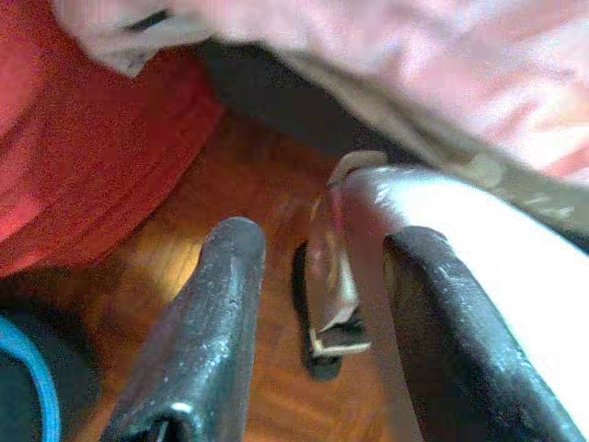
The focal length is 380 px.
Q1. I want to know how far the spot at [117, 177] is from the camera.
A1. 33.8 centimeters

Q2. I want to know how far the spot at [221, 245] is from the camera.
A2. 8.0 centimeters

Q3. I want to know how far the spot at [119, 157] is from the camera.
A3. 32.3 centimeters

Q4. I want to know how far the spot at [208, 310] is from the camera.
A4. 6.1 centimeters

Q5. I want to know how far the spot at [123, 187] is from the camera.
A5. 36.0 centimeters

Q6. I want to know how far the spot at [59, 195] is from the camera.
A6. 28.2 centimeters

